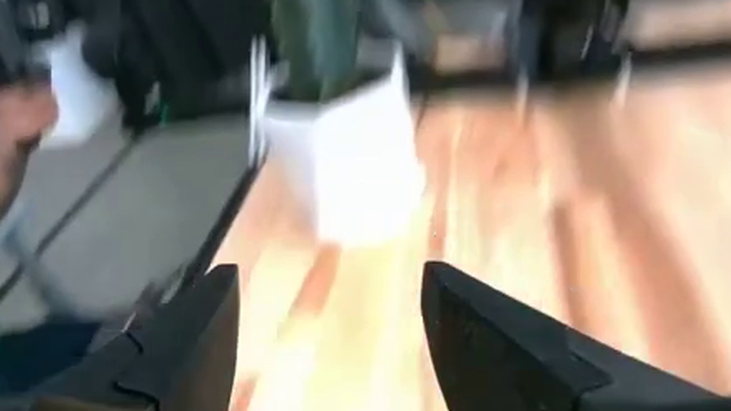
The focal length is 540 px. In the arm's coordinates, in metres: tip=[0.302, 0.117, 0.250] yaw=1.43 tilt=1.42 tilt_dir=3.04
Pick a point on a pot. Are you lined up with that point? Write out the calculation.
Pot: at (352, 158)
Going straight down, the gripper lands: below the picture
Error right in the picture ≈ 0.011 m
Error up in the picture ≈ 0.323 m
Picture right, in the arm's axes = (cos(yaw), sin(yaw)) = (cos(1.43), sin(1.43)) = (0.140, 0.990)
Picture up, in the arm's axes = (-sin(yaw), cos(yaw)) = (-0.990, 0.140)
Move = error right * picture right + error up * picture up = 0.011 * (0.140, 0.990) + 0.323 * (-0.990, 0.140) = (-0.318, 0.056) m
Goal = tip + move = (0.302, 0.117) + (-0.318, 0.056) = (-0.016, 0.173) m
Distance to move = sqrt((-0.318)^2 + 0.056^2) = 0.323 m
Lined up (within 0.02 m)? 0.323 >= 0.02, so no
